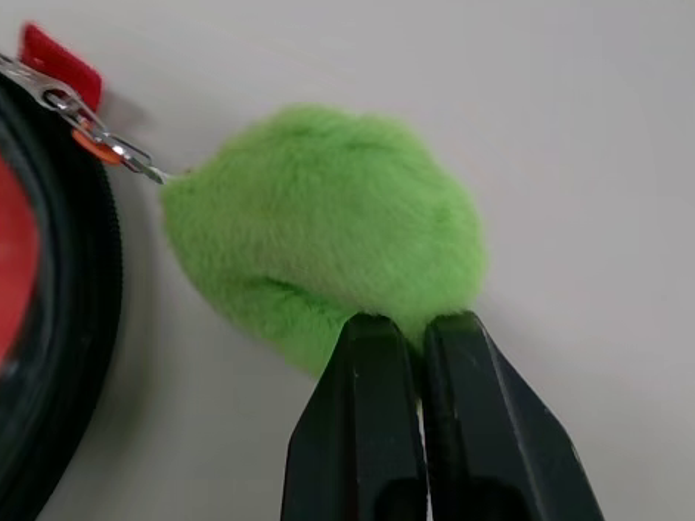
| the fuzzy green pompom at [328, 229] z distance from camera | 8.7 cm |
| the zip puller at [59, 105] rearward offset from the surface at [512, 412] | 5.4 cm |
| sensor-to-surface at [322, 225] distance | 8.7 cm |
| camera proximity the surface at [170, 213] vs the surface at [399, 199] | the surface at [399, 199] |
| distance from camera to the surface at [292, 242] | 8.9 cm |
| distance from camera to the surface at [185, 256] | 10.5 cm |
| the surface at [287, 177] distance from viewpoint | 8.9 cm |
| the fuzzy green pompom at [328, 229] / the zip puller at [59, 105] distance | 7.3 cm |
